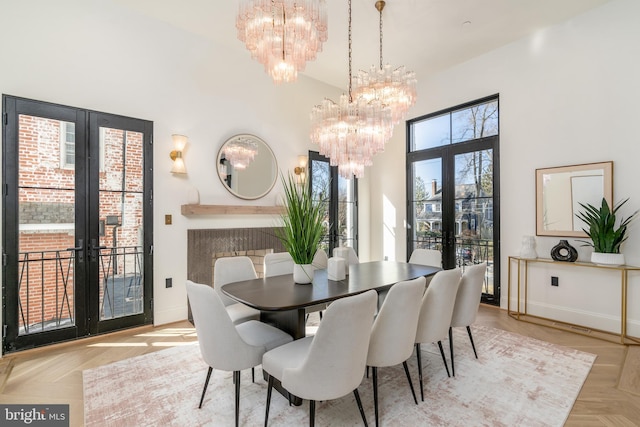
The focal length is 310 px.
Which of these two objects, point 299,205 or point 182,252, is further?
point 182,252

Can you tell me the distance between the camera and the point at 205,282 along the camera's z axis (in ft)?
12.9

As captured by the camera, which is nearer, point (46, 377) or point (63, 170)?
point (46, 377)

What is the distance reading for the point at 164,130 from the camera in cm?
368

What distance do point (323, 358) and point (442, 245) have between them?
401cm

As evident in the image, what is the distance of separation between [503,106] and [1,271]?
19.4ft

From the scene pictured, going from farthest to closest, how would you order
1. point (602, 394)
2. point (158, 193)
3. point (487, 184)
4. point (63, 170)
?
point (487, 184), point (158, 193), point (63, 170), point (602, 394)

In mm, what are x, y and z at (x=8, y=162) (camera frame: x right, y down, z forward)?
(-2792, -457, 2758)

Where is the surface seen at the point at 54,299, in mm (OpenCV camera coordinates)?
(-2587, 838, 2998)

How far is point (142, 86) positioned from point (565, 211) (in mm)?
5172

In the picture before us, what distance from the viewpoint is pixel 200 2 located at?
3.31m

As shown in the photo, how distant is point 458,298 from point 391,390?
895mm

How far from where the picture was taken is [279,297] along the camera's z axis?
205cm

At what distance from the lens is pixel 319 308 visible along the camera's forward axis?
2.51 meters

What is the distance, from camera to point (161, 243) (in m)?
3.64

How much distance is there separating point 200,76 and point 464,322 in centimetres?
408

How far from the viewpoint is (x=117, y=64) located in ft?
11.0

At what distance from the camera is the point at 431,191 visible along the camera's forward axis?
514 cm

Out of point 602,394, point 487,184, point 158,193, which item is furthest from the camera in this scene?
point 487,184

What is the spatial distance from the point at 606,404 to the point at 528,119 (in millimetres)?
3262

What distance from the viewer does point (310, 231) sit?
2.40m

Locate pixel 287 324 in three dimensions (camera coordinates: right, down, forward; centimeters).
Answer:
(-23, 80, 222)

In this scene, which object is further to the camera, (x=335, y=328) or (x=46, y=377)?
(x=46, y=377)
